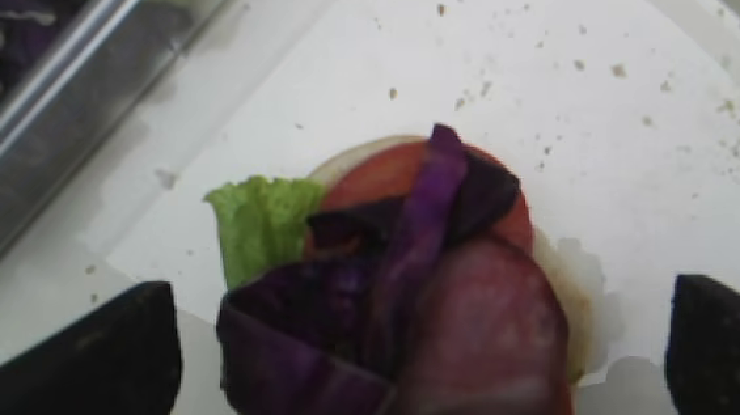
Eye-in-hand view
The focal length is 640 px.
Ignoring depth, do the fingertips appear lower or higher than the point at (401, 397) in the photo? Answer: The fingertips are higher in the photo.
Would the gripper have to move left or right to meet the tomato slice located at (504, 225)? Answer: Easy: right.
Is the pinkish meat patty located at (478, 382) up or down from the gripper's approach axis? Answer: Go down.
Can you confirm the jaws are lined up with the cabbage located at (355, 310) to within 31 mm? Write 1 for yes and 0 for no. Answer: 1
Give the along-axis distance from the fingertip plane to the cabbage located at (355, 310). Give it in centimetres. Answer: Around 1.2 cm forward.
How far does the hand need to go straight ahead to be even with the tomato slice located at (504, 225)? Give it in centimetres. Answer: 3.6 cm along the approach axis.
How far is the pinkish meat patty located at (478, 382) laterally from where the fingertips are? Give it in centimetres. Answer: Something like 1.2 cm right.
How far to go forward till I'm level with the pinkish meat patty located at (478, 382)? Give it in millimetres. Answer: 12 mm in the pointing direction.
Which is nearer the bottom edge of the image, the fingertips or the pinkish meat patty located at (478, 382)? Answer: The pinkish meat patty located at (478, 382) is nearer the bottom of the image than the fingertips.
